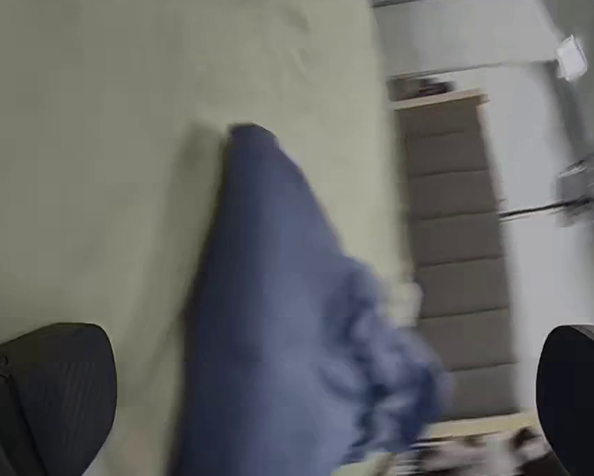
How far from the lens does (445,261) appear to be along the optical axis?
118.3 centimetres

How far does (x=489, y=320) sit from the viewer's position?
1093 millimetres

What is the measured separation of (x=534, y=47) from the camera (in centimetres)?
255.6

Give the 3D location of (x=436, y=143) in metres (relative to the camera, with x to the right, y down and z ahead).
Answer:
(0.500, -0.324, 1.329)

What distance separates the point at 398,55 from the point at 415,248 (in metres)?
2.325

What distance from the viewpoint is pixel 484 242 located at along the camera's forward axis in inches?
46.00

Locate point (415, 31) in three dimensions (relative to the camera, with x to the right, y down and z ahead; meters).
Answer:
(1.020, -1.736, 2.967)

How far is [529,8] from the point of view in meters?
2.701

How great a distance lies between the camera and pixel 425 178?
4.255ft

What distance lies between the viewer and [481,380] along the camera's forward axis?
1.059 meters

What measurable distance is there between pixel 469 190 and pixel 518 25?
251.7 centimetres

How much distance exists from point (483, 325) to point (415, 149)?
2.132ft

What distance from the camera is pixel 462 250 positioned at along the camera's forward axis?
1.178m

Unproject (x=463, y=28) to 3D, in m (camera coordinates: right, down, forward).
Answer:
(1.424, -1.735, 2.836)

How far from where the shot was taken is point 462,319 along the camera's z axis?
1116mm
